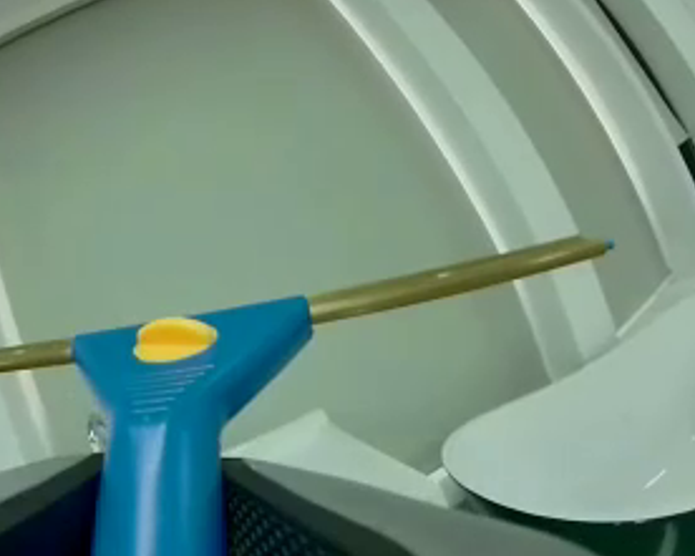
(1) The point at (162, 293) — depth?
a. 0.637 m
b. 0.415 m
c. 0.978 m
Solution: c. 0.978 m
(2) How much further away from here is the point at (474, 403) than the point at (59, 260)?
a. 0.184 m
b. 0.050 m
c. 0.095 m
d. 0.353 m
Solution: d. 0.353 m
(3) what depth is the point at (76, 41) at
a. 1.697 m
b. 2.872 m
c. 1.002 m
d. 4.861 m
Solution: c. 1.002 m
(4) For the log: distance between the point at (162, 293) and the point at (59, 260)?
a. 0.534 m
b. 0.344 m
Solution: b. 0.344 m
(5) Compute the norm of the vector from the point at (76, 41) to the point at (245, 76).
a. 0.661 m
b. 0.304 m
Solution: a. 0.661 m
